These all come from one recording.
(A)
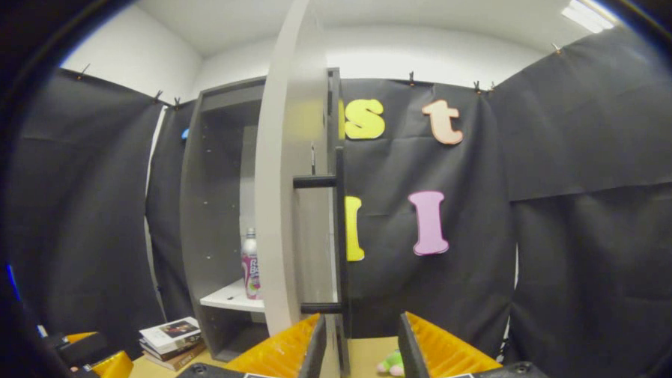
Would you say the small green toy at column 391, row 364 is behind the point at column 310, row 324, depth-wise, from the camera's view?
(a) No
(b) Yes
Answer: b
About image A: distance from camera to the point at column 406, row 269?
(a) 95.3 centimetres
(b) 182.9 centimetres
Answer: a
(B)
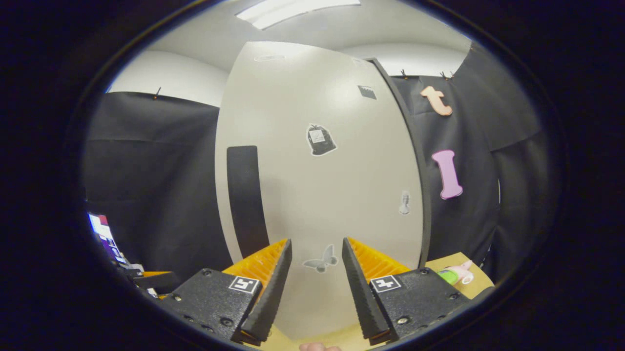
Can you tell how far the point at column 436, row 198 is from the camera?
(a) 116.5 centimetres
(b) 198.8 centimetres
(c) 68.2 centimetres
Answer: c
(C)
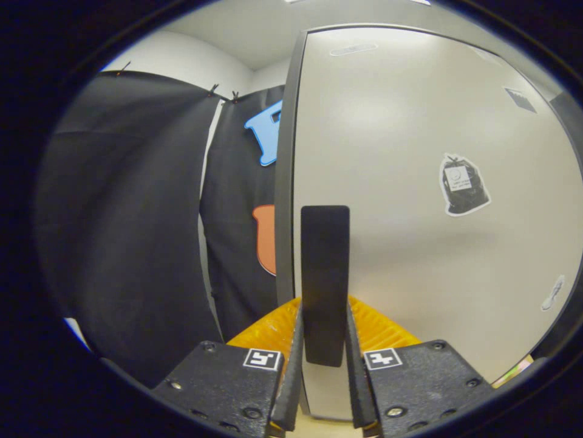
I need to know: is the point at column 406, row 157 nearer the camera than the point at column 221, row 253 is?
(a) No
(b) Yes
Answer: b
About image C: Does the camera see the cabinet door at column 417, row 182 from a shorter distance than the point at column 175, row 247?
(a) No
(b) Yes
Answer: b
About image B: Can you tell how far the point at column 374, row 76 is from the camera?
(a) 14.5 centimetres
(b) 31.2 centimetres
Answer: b
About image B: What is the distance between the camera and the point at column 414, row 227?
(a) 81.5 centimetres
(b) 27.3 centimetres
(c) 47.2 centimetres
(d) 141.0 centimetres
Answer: b
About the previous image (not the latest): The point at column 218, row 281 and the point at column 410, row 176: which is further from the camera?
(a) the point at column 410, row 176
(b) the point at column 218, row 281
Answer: a
